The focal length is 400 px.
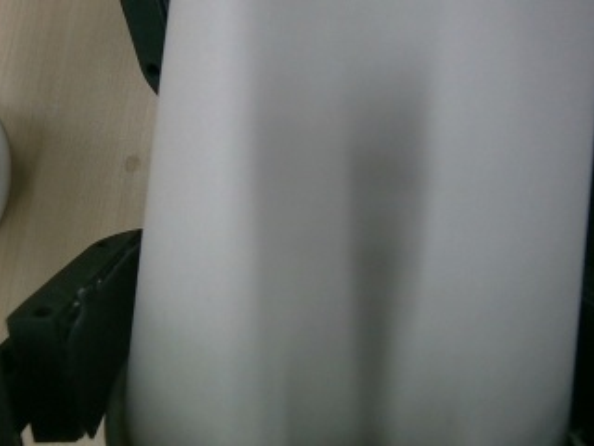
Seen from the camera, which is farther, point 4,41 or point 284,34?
point 4,41

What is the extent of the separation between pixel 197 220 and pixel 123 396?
39 millimetres

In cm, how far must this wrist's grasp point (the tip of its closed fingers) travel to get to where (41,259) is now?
10.5

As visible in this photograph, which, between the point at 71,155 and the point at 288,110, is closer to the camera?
the point at 288,110

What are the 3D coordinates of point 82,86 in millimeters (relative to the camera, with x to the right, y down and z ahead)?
(-86, -54, 155)

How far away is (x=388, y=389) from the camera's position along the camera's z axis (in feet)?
0.178

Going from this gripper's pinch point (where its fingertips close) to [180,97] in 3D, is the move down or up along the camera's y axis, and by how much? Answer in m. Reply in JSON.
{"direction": "up", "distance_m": 0.026}

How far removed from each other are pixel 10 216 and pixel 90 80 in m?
0.061

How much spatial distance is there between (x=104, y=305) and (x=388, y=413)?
49 millimetres

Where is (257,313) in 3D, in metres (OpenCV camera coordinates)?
(-0.005, 0.012, 0.053)

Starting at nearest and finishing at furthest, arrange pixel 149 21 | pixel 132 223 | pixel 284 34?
pixel 284 34, pixel 149 21, pixel 132 223

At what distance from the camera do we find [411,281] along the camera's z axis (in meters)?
0.052

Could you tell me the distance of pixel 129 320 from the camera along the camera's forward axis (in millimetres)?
76

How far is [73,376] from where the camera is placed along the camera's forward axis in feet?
0.199

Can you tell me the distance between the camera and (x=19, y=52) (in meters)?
0.159

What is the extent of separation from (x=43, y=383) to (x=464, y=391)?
0.062 metres

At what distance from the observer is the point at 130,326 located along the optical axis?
0.253ft

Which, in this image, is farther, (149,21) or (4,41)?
(4,41)

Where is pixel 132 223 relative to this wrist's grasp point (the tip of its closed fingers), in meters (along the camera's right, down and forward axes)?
(-0.064, -0.007, 0.033)

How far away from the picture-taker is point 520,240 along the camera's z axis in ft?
0.175

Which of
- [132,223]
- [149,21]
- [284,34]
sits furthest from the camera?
[132,223]

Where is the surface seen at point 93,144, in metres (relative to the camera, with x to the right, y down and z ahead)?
(-0.079, -0.031, 0.152)

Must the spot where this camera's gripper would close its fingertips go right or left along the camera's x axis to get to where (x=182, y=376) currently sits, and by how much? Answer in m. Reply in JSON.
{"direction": "left", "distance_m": 0.020}

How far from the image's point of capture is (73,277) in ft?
0.221

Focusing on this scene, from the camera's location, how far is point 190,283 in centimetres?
5.5

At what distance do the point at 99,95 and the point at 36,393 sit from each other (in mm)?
127

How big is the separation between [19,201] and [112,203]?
0.038 m
